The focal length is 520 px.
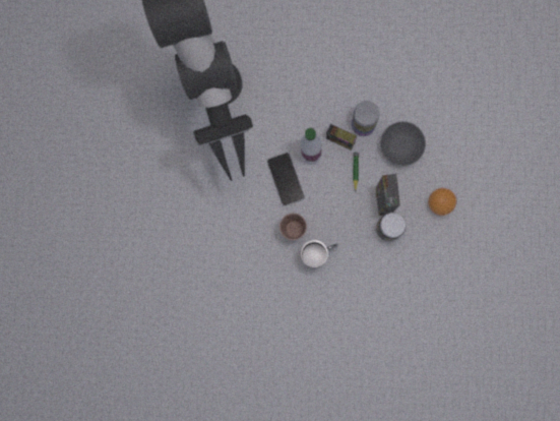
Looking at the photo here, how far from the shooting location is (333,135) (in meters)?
1.511

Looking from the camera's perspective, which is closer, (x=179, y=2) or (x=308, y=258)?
(x=179, y=2)

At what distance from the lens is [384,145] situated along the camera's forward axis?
5.096ft

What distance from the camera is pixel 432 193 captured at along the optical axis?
1488 millimetres

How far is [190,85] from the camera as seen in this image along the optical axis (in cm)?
115.9

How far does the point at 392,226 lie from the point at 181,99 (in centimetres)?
75.5

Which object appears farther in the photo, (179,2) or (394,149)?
(394,149)

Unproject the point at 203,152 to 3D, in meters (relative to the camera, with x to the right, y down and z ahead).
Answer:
(-0.231, -0.177, 1.610)

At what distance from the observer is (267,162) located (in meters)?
1.582

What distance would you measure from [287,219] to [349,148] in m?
0.287

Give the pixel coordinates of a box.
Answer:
(340, 136)

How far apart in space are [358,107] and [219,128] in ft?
1.469

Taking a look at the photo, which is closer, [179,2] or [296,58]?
[179,2]

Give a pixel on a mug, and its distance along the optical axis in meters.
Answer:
(315, 253), 1.538 meters

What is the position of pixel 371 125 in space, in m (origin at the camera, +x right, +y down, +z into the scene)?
(0.259, -0.239, 1.473)

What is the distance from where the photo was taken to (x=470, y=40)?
159.3 cm

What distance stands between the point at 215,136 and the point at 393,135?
0.591m

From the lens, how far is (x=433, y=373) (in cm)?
146.7

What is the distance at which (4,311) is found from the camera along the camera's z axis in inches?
62.61

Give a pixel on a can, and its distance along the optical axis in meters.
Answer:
(365, 118), 1.473 meters
